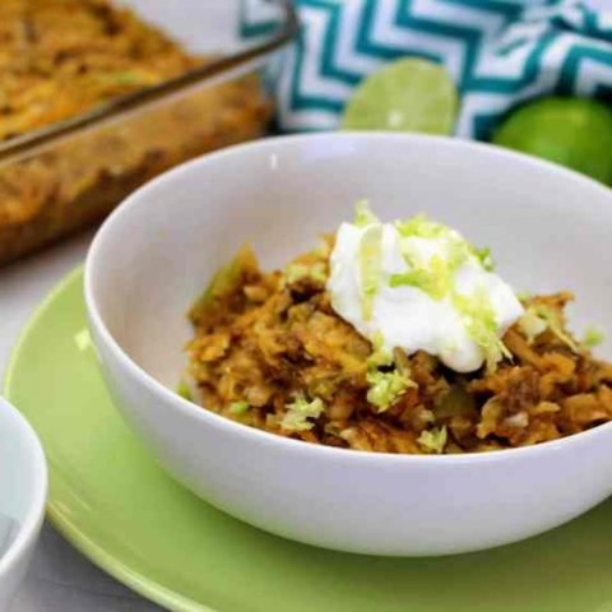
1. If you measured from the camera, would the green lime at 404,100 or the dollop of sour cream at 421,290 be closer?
the dollop of sour cream
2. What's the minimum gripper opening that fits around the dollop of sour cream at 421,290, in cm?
5.5cm
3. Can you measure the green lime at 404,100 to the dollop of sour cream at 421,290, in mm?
230mm
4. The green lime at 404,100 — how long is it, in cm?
4.6cm
